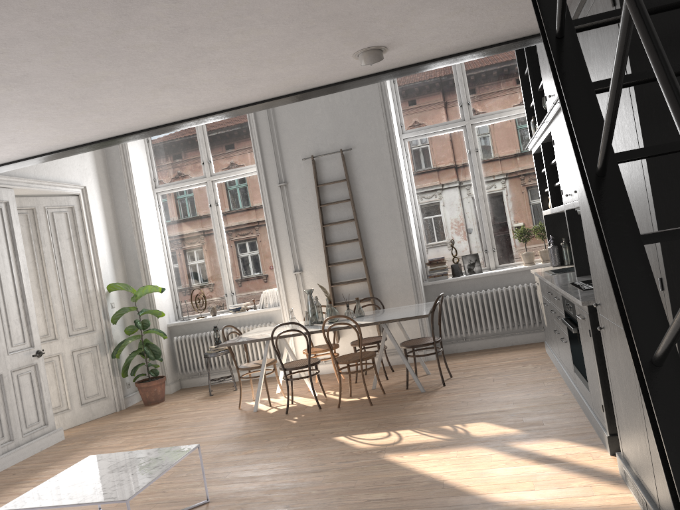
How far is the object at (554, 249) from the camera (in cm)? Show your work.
Opposite edges: (552, 235), (555, 267)
Actual size ≈ 35.1 cm
Apparent size = √((555 - 552)² + (267 - 235)²) = 32 px
Focal length ≈ 590 px
Distance = focal length × actual size / apparent size = 590 × 35.1 / 32 = 647.2 cm
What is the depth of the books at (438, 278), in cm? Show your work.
Opposite edges: (428, 279), (448, 277)
Actual size ≈ 26.2 cm
Apparent size = √((448 - 428)² + (279 - 277)²) = 20 px
Distance = focal length × actual size / apparent size = 590 × 26.2 / 20 = 772.9 cm
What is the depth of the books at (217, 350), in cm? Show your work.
Opposite edges: (208, 349), (227, 349)
Actual size ≈ 25.9 cm
Apparent size = 227 - 208 = 19 px
Distance = focal length × actual size / apparent size = 590 × 25.9 / 19 = 804.3 cm
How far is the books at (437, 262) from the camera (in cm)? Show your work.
Opposite edges: (425, 263), (446, 261)
Actual size ≈ 26.3 cm
Apparent size = √((446 - 425)² + (263 - 261)²) = 21 px
Distance = focal length × actual size / apparent size = 590 × 26.3 / 21 = 738.9 cm
